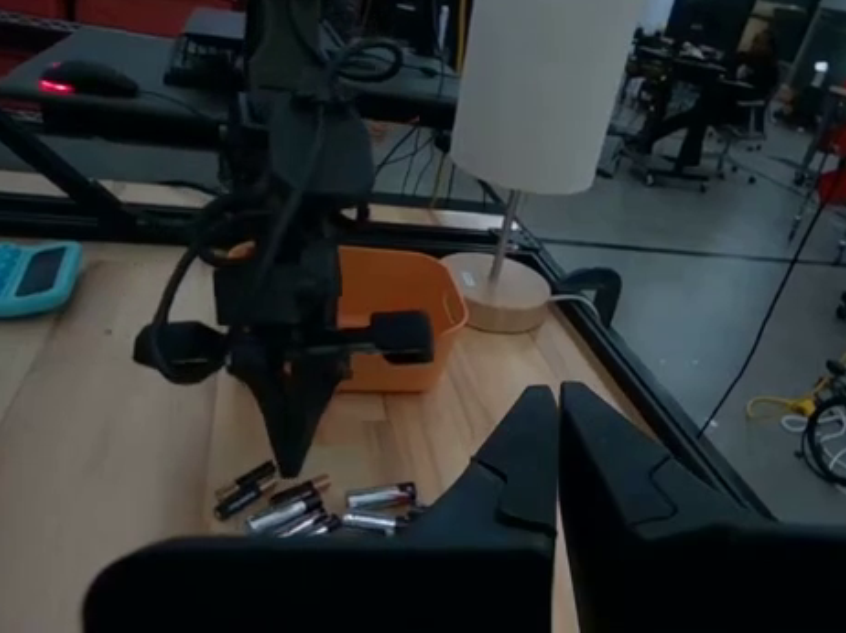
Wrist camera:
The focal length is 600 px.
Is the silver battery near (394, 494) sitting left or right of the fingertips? Left
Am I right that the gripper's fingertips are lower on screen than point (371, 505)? No
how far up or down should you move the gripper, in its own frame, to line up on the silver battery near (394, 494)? 22.0 cm down
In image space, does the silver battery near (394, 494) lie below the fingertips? Yes
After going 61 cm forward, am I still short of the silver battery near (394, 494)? No
